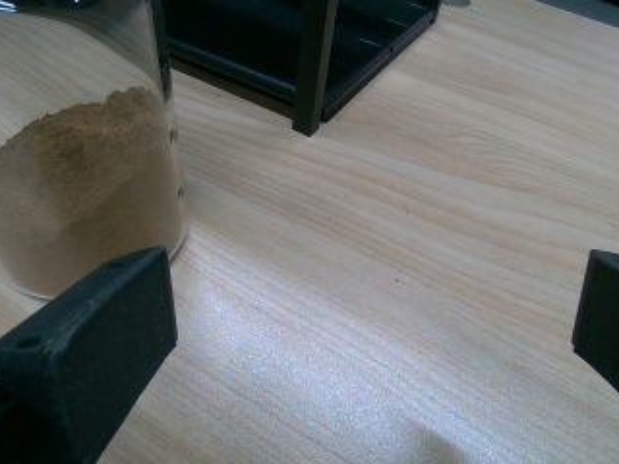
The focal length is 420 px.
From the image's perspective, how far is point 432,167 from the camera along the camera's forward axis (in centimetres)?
12.0

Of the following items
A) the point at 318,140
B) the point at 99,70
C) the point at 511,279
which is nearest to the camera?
the point at 99,70

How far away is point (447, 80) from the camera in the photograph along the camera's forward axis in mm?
162

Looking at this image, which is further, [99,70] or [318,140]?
[318,140]

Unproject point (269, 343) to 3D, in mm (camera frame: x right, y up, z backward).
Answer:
(-7, -20, -76)

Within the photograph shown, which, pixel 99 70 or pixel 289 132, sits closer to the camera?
pixel 99 70

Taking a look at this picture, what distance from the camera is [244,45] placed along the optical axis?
0.137 meters

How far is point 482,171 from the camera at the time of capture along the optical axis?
0.122 meters

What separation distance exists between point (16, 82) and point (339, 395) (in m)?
0.062

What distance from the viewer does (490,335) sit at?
0.083m

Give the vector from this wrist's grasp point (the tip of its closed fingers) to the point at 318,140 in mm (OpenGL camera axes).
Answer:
(-13, 33, -9)

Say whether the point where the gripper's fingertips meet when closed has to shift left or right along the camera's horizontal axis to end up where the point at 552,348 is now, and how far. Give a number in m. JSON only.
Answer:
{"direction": "right", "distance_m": 0.033}

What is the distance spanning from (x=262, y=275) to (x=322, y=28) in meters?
0.060

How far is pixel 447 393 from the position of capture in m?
0.073

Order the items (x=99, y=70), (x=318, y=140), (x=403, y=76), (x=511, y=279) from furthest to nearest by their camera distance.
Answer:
(x=403, y=76) → (x=318, y=140) → (x=511, y=279) → (x=99, y=70)

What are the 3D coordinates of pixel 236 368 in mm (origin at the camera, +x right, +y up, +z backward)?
(-12, -23, -72)

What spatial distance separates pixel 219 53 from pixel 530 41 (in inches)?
6.68

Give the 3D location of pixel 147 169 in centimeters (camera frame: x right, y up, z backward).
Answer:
(-2.5, 1.0, -6.7)

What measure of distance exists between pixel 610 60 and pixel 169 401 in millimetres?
259

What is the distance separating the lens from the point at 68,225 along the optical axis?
0.063 metres

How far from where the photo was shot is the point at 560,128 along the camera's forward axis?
0.487 feet

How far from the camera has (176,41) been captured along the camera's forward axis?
0.135m

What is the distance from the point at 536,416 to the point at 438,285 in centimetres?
3.0

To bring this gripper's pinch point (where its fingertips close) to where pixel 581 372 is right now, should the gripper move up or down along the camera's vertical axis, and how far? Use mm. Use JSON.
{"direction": "down", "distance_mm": 21}

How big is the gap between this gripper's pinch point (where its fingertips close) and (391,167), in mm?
26

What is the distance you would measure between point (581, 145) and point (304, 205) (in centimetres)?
10.8
